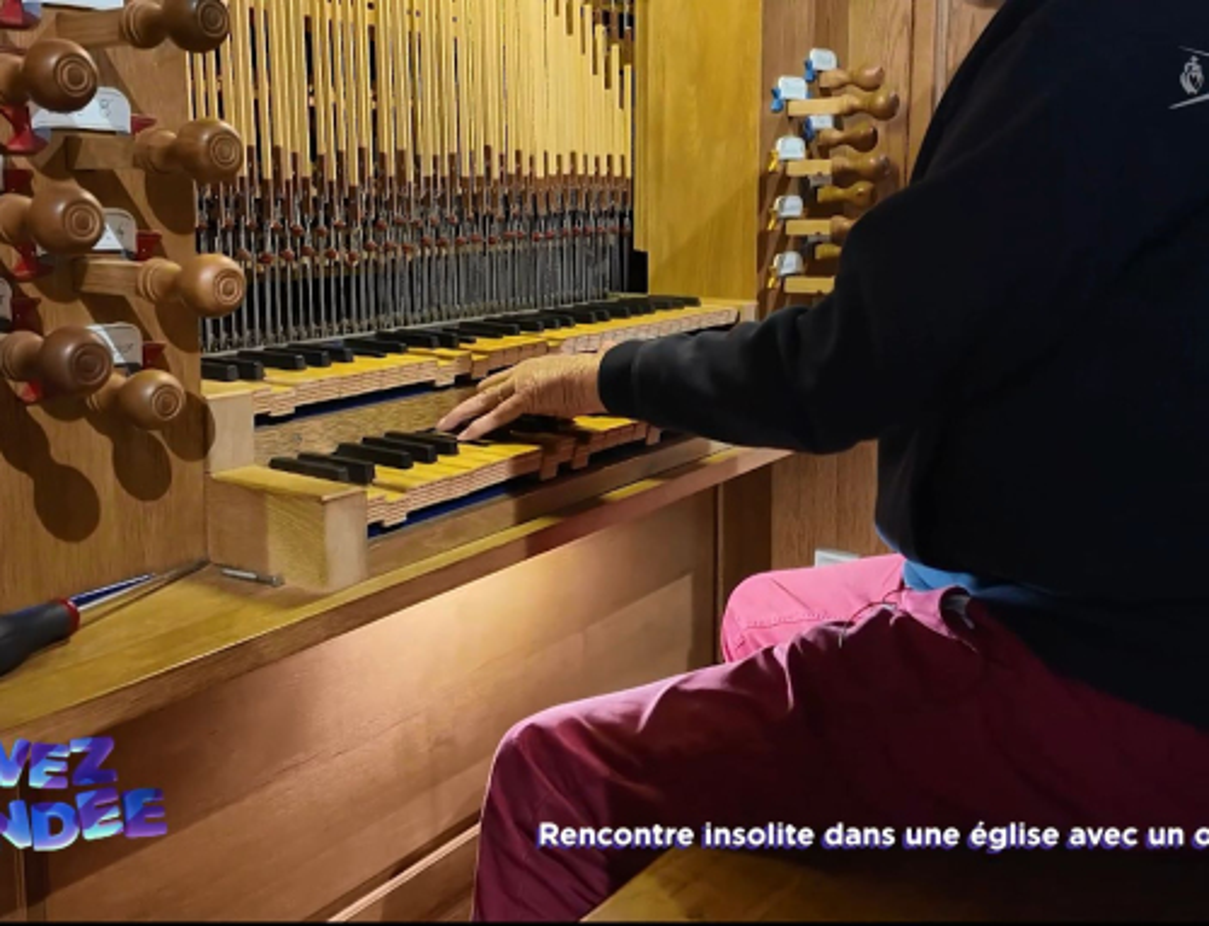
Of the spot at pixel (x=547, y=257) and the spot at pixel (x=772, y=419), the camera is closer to the spot at pixel (x=772, y=419).
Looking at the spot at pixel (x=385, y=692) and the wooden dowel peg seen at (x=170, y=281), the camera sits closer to the wooden dowel peg seen at (x=170, y=281).
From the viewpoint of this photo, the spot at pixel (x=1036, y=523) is 1.2 metres away.
